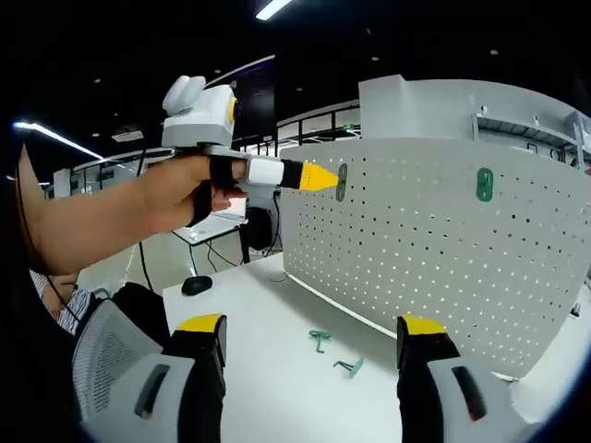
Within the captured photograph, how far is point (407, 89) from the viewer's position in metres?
2.05

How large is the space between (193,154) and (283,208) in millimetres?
395

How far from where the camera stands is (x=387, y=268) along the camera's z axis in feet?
1.07

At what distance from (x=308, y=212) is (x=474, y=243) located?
35.3 cm

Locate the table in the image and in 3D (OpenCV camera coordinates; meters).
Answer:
(268, 360), at (-0.071, 0.243, 0.287)

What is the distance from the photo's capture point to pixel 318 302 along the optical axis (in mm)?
463

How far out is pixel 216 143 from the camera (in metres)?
0.15

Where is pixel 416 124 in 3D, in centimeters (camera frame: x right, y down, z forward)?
(151.9, -143.0, 215.0)

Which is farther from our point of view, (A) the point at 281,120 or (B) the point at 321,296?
(A) the point at 281,120

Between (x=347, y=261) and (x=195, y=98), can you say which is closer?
(x=195, y=98)

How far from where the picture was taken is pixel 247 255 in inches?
37.68

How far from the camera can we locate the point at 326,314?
418 millimetres

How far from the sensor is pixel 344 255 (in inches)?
15.64

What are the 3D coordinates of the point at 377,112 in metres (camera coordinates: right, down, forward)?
(1.027, -1.680, 2.385)

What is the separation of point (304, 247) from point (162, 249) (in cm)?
318.9

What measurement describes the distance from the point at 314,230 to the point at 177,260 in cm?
263.8

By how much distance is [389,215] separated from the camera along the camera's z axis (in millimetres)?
305

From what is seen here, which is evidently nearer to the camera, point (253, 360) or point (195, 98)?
point (195, 98)
